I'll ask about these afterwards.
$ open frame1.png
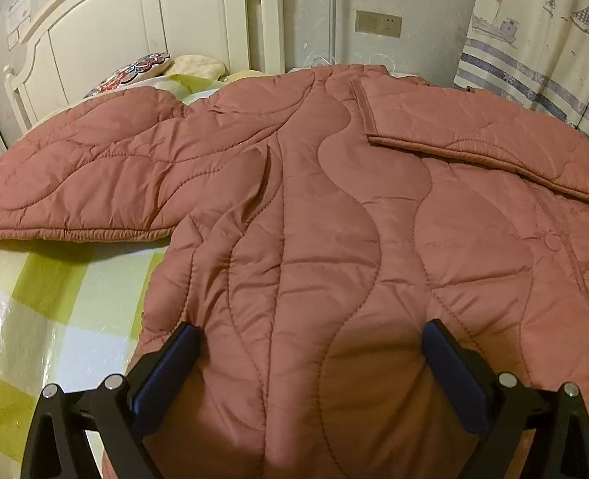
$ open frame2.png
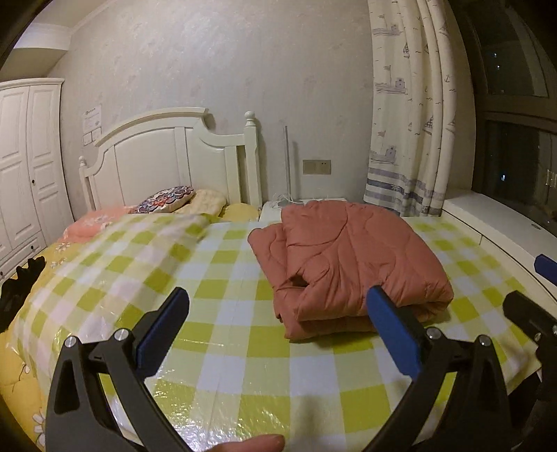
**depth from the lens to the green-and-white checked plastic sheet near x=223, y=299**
36.5 centimeters

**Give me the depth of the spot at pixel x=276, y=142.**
124.1 centimeters

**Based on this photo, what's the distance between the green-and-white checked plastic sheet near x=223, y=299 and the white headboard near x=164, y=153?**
126.7 centimeters

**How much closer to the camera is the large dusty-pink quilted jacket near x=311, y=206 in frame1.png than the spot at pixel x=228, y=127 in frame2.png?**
107.9 centimeters

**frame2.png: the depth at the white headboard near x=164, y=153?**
123.3 centimeters

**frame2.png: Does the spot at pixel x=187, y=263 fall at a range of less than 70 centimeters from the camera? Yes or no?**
yes

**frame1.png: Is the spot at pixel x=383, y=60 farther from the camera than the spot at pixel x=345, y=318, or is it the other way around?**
the spot at pixel x=383, y=60

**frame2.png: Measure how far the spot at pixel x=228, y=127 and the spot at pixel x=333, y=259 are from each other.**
119.9 centimeters

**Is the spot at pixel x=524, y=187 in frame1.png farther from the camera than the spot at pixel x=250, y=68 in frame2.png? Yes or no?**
no

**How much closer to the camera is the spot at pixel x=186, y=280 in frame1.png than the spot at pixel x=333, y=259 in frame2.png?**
19.7 centimeters

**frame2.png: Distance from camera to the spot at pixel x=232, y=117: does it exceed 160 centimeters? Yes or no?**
no

